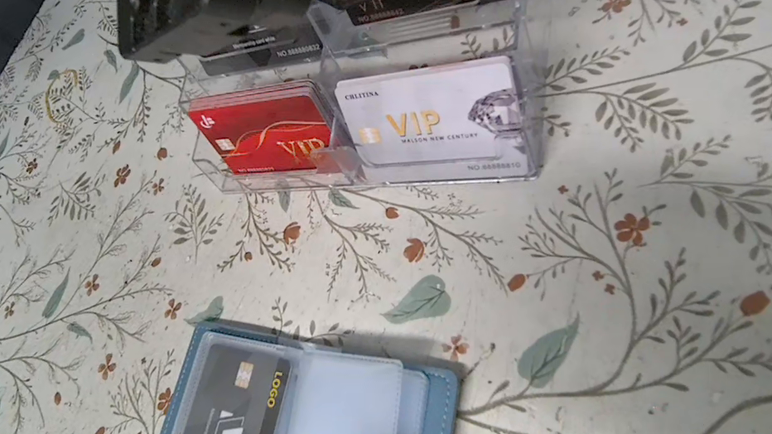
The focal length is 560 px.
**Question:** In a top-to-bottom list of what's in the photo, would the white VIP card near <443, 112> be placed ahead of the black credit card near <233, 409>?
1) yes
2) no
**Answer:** 1

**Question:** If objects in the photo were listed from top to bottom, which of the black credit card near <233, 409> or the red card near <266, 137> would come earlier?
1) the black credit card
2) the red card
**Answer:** 2

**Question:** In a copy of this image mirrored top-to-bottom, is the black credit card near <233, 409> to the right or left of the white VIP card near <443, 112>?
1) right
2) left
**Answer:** 2

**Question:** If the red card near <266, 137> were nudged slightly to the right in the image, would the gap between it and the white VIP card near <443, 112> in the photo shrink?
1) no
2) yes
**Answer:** 2

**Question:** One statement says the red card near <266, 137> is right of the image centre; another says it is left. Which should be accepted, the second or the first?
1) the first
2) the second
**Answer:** 2

